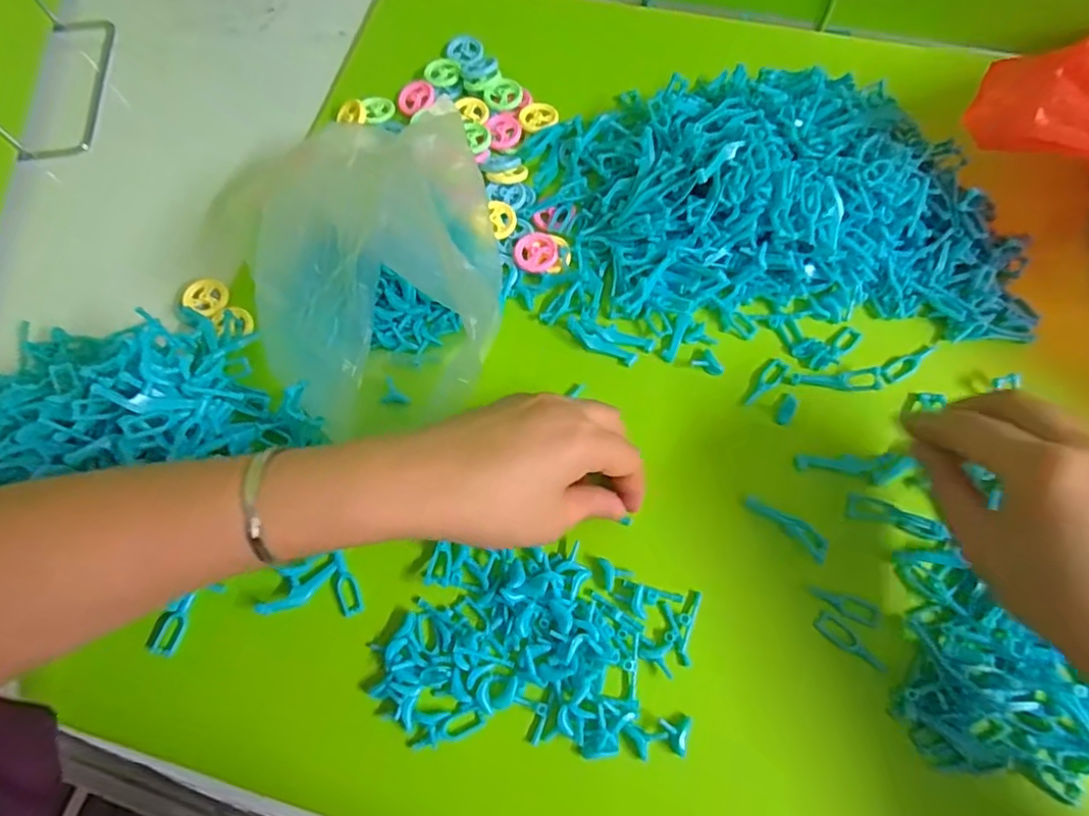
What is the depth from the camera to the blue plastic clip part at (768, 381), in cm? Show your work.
Edge pixels: (742, 403), (788, 365)
Physical span across the line of sight ≈ 3.7 cm
Span in the image = √((788 − 742)² + (403 − 365)²) = 60 px
Focal length ≈ 600 px
Distance = focal length × physical span ÷ span in the image = 600 × 3.7 ÷ 60 = 37.0 cm
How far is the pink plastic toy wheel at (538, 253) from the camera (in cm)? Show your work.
Edge pixels: (512, 253), (559, 253)
Physical span across the line of sight ≈ 3.2 cm
Span in the image = 559 − 512 = 47 px
Distance = focal length × physical span ÷ span in the image = 600 × 3.2 ÷ 47 = 40.9 cm
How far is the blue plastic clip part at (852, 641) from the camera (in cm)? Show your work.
Edge pixels: (819, 610), (879, 671)
Physical span across the line of sight ≈ 4.5 cm
Span in the image = √((879 − 819)² + (671 − 610)²) = 86 px
Distance = focal length × physical span ÷ span in the image = 600 × 4.5 ÷ 86 = 31.4 cm
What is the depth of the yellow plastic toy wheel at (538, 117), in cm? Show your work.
Edge pixels: (517, 116), (558, 116)
Physical span across the line of sight ≈ 3.1 cm
Span in the image = 558 − 517 = 41 px
Distance = focal length × physical span ÷ span in the image = 600 × 3.1 ÷ 41 = 45.4 cm
